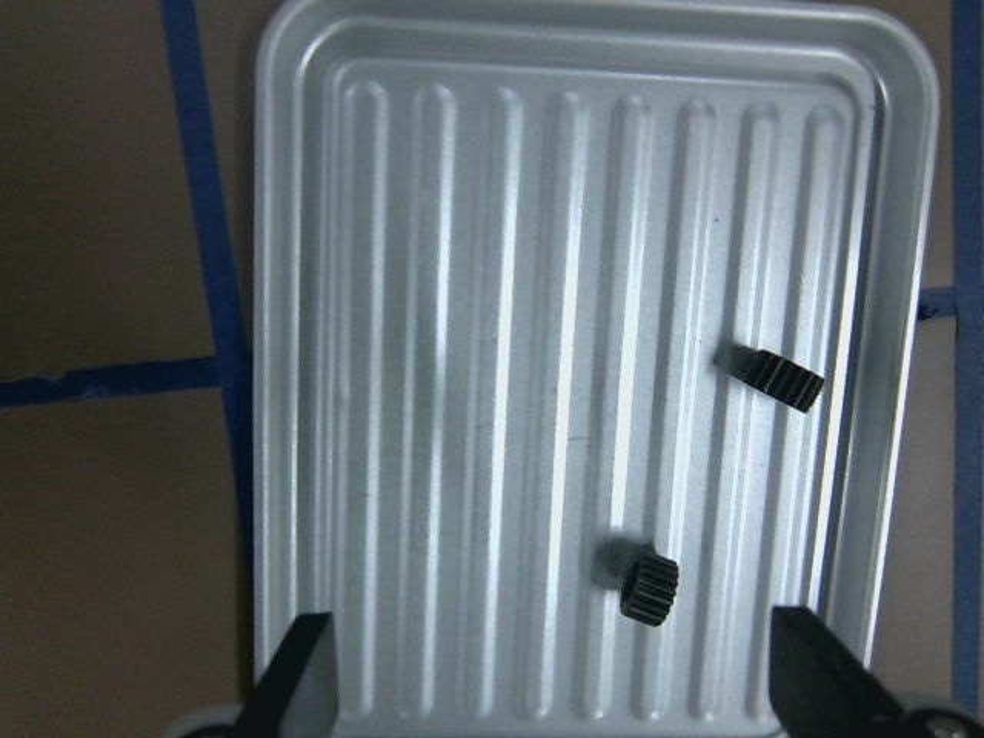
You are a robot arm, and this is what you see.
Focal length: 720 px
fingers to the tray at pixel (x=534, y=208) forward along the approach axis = 0.074 m
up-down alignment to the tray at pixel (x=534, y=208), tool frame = up: 0.100 m
